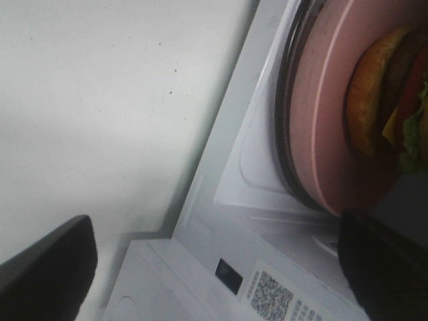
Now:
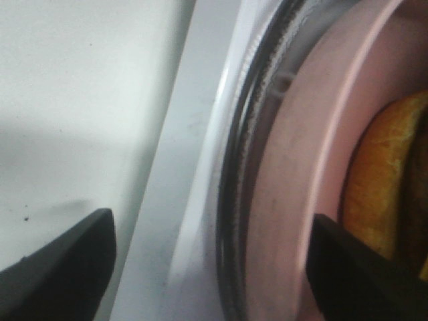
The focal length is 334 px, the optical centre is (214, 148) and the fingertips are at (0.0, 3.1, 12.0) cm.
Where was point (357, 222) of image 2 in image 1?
[354, 98]
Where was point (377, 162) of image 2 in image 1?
[371, 62]
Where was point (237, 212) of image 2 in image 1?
[290, 70]
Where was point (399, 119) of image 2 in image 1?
[388, 38]
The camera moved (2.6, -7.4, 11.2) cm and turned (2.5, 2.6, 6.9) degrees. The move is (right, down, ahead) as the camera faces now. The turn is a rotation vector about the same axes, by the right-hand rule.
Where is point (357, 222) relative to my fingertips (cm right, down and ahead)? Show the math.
Match in image 1: (354, 98)
Lens distortion: small
With the camera's turn undone = (354, 98) rotated by (-2.5, -2.6, -6.9) degrees = (330, 98)
Parallax in y = 98 - 222 = -124 px
Pixels from centre = 98 - 148 = -50 px
Depth = (focal length * move down - pixels from centre * move ahead) / parallax = (334 * (-7.4) - (-50) * 11.2) / (-124) = (-2471.6 - (-560)) / (-124) = -1911.6 / (-124) = 15.4 cm
Right of the camera = (x - centre x) * depth / focal length = (357 - 214) * 15.4 / 334 = 6.6 cm
Down from the camera = (y - centre y) * depth / focal length = (222 - 148) * 15.4 / 334 = 3.4 cm
Offset = (right, down, depth) - fingertips = (6.6, 3.4, 15.4) - (0.0, 3.1, 12.0) = (6.6, 0.3, 3.4) cm
If I closed now, would that point be between the fingertips? no
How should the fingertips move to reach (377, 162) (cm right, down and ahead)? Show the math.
Match in image 1: (371, 62)
Lens distortion: small
With the camera's turn undone = (371, 62) rotated by (-2.5, -2.6, -6.9) degrees = (341, 62)
Parallax in y = 62 - 162 = -100 px
Pixels from centre = 62 - 148 = -86 px
Depth = (focal length * move down - pixels from centre * move ahead) / parallax = (334 * (-7.4) - (-86) * 11.2) / (-100) = (-2471.6 - (-963.2)) / (-100) = -1508.4 / (-100) = 15.1 cm
Right of the camera = (x - centre x) * depth / focal length = (377 - 214) * 15.1 / 334 = 7.4 cm
Down from the camera = (y - centre y) * depth / focal length = (162 - 148) * 15.1 / 334 = 0.6 cm
Offset = (right, down, depth) - fingertips = (7.4, 0.6, 15.1) - (0.0, 3.1, 12.0) = (7.4, -2.5, 3.1) cm
If I closed now, would that point be between the fingertips? no
